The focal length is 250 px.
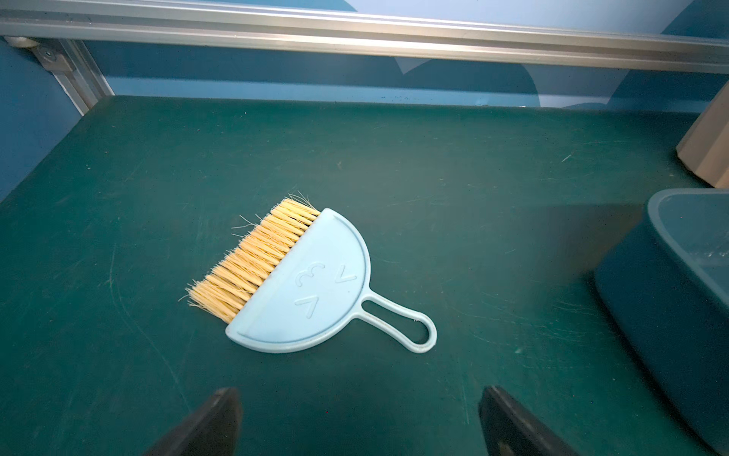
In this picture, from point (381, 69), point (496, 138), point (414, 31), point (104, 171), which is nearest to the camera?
point (104, 171)

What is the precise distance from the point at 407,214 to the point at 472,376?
127 millimetres

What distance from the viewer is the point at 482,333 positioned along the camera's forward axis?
0.170 meters

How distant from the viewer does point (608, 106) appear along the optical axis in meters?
0.415

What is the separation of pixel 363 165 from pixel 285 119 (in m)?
0.122

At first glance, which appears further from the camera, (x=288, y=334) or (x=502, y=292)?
(x=502, y=292)

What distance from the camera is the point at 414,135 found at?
312 millimetres

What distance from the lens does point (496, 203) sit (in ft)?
0.817

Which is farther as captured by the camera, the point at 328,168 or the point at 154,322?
the point at 328,168

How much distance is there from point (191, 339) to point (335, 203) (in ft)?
0.465

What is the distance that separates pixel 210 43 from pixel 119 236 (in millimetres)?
215

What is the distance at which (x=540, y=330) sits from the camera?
0.174 meters

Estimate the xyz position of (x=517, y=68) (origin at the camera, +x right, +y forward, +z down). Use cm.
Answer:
(22.6, 36.7, -23.4)

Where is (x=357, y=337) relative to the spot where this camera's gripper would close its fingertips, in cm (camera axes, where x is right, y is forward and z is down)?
(-0.2, 6.8, 0.6)

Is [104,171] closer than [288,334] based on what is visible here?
No

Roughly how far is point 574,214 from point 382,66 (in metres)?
0.284

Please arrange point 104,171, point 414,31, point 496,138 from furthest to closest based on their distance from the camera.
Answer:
1. point 496,138
2. point 414,31
3. point 104,171

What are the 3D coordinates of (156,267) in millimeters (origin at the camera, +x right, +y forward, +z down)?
(-147, 183, 16)

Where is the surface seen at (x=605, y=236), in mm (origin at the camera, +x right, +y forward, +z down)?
(223, 231, -6)

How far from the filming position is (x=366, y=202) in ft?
0.774

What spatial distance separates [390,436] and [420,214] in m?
0.159

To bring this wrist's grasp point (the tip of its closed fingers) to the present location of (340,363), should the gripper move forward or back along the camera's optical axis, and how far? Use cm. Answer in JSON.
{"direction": "forward", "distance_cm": 5.8}

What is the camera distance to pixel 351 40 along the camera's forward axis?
29.3cm

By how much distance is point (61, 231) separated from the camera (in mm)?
196

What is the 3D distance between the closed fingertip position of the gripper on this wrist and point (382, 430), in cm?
6.0

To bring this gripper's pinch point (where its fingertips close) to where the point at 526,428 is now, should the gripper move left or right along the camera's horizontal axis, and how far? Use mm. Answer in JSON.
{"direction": "right", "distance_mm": 43}

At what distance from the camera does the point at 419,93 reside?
377mm
